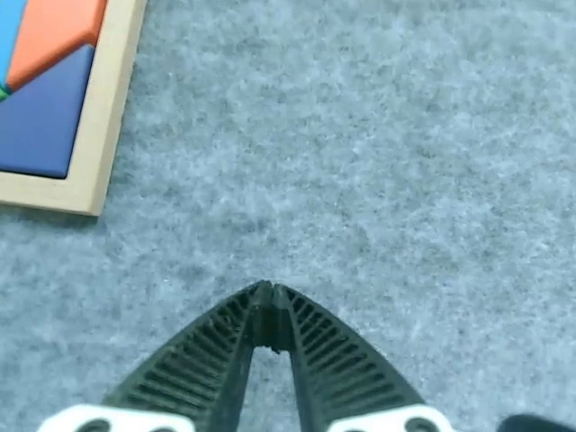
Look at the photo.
From the viewpoint of this photo, the spot at pixel (445, 89) is 147 mm away.
From where the picture was taken, the spot at pixel (157, 238) is about 138 mm away.
The spot at pixel (490, 330) lies at a distance from the spot at pixel (7, 403) of about 158 mm.
distance from the spot at pixel (181, 195) to the spot at pixel (157, 238) is roughly 16 mm
The distance from the camera to the spot at pixel (499, 246) comes out to 139 mm.
The photo places the spot at pixel (512, 385) at a depth of 132 mm.
The spot at pixel (7, 403) appears at a camera distance of 128 mm.
